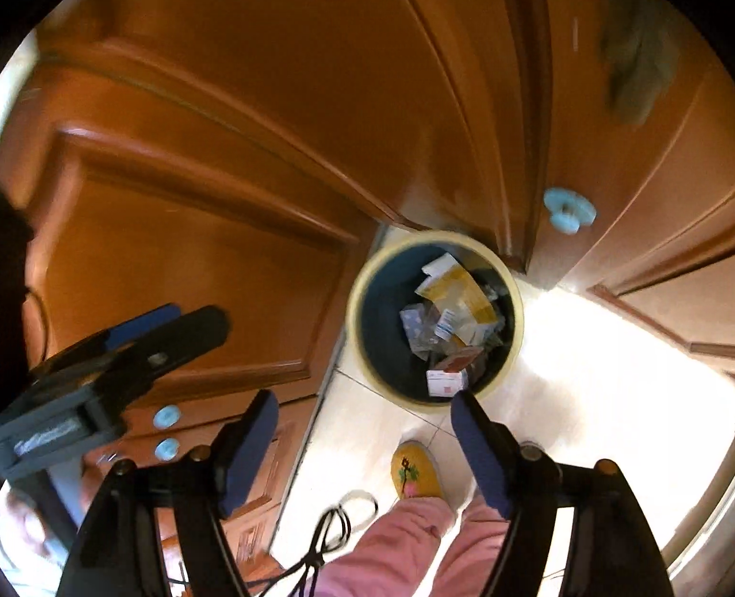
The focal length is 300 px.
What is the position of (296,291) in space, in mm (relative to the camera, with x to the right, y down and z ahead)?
(-117, -12, 474)

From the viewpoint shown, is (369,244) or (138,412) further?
(369,244)

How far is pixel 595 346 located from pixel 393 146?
18.93 inches

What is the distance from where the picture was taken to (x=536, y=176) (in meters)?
0.176

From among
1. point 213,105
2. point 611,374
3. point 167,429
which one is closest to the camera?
point 213,105

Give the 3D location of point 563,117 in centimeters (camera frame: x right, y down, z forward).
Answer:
(9.2, -8.7, 9.6)

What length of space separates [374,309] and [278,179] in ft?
0.763

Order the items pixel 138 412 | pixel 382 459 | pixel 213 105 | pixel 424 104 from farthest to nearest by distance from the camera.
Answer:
pixel 382 459, pixel 138 412, pixel 213 105, pixel 424 104

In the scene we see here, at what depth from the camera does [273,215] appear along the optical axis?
371 mm

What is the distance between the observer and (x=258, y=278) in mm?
394

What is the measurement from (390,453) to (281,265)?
0.466 m

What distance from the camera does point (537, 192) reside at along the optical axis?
7.46 inches

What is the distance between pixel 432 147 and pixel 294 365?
455 millimetres

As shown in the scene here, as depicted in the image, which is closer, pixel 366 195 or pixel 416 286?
pixel 366 195

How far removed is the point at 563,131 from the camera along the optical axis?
0.106 metres

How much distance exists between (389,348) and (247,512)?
54.4cm

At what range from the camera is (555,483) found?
2.15 inches

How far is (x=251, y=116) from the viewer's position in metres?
0.235

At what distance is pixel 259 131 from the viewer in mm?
266

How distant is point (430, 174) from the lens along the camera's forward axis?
0.897 feet

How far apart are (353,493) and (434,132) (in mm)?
756

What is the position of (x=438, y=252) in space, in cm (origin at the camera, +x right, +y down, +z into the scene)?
(11.1, -7.3, 44.7)

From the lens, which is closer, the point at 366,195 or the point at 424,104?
the point at 424,104
